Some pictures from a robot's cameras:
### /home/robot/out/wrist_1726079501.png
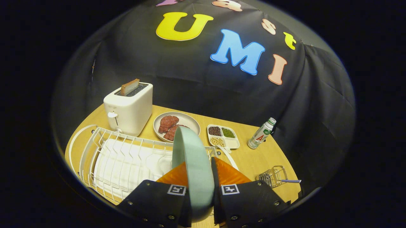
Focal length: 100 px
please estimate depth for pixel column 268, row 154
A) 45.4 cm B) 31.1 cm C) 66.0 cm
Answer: A
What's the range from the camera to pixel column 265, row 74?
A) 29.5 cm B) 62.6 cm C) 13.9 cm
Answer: B
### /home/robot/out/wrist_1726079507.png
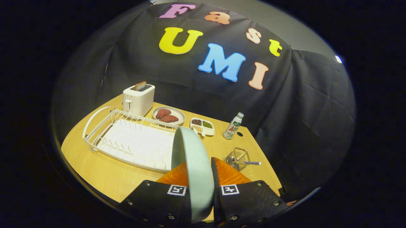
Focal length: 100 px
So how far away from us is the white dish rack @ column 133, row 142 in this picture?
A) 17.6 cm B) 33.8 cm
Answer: B
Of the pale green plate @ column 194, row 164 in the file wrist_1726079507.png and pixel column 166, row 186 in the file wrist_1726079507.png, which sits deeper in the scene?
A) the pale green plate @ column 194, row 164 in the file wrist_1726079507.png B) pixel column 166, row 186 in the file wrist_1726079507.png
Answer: A
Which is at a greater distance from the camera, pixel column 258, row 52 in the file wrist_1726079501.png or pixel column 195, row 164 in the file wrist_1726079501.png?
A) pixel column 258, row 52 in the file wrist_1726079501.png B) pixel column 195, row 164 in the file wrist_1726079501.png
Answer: A
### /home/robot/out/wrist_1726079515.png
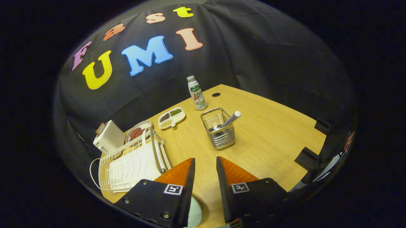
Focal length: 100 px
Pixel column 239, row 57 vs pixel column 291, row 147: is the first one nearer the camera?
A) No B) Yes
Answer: A
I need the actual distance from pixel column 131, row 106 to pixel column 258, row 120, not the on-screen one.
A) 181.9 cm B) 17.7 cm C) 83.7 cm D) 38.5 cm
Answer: C
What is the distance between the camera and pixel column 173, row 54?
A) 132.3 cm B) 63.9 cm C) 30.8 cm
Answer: B
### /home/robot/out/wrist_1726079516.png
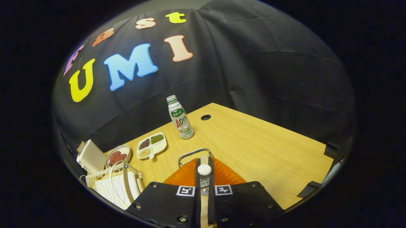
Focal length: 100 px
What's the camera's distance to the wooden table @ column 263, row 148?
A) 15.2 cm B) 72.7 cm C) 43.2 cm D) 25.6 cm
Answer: D
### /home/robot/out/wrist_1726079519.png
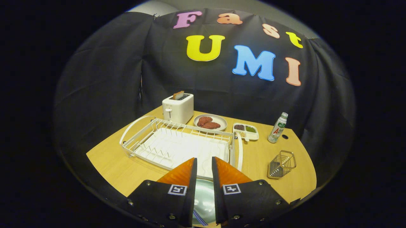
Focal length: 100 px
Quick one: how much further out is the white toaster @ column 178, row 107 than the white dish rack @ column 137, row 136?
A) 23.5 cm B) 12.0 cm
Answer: B
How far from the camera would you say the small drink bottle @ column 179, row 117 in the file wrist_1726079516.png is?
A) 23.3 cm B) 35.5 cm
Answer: B
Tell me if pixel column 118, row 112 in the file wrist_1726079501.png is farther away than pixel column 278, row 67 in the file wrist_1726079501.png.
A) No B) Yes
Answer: A
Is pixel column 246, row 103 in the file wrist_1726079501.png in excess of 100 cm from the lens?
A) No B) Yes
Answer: A
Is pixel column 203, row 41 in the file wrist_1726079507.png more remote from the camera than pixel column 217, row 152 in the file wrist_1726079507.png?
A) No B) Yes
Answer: B
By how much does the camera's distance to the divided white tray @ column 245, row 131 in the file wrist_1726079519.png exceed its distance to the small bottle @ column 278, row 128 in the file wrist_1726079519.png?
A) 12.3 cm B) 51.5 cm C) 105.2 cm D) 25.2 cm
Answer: A
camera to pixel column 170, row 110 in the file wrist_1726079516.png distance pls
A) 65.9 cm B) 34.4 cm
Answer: B
